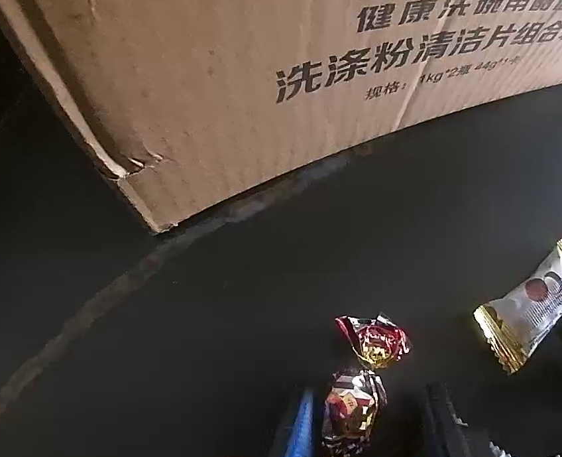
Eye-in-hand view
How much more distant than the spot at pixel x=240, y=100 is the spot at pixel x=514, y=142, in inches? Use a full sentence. Depth-wise, the spot at pixel x=514, y=142 exceeds the spot at pixel x=240, y=100 by 2.2 inches.
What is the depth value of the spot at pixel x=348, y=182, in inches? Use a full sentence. Along the camera's viewing axis, the spot at pixel x=348, y=182 is 6.1 inches out.
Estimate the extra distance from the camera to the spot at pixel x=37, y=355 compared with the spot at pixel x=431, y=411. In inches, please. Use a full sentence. The depth of the spot at pixel x=37, y=355 exceeds that of the spot at pixel x=431, y=411 by 1.5 inches.
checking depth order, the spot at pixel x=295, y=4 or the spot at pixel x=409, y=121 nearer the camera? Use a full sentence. The spot at pixel x=295, y=4 and the spot at pixel x=409, y=121 differ in depth, and the closer of them is the spot at pixel x=295, y=4.
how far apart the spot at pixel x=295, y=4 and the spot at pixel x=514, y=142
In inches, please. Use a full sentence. Taking depth into account, the spot at pixel x=295, y=4 and the spot at pixel x=514, y=142 are 5.1 inches apart.
